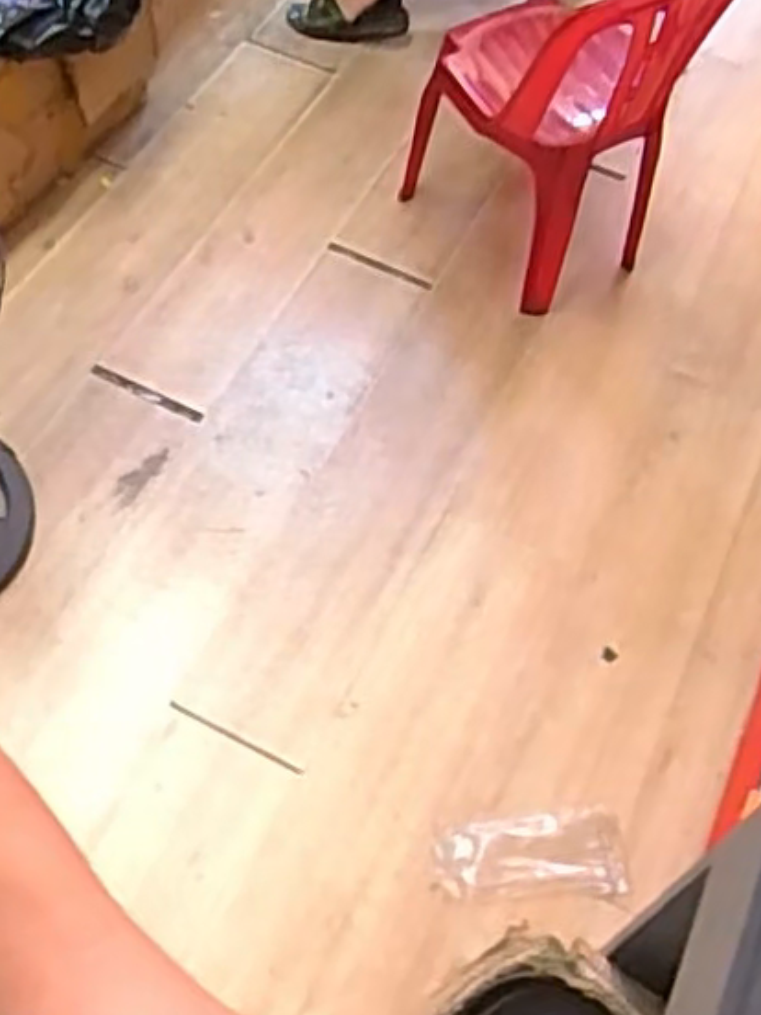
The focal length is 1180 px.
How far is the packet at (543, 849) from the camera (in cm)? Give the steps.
Edge pixels: (433, 854), (624, 854)
Physical span ~ 22.7 cm
Span in pixels = 624 - 433 = 191 px
Depth = focal length * physical span / span in pixels = 1180 * 22.7 / 191 = 140.2 cm
